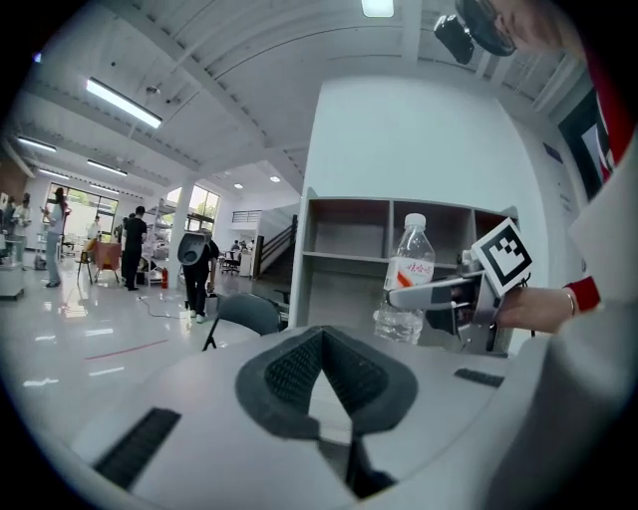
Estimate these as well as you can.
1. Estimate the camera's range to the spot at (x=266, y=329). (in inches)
27 in.
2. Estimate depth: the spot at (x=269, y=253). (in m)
4.55 m.
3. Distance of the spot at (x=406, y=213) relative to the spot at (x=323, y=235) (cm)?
35 cm.
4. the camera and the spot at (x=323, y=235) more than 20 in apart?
Yes.
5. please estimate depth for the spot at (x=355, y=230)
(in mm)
620 mm.
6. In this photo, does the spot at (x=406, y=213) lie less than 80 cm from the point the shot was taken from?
Yes.
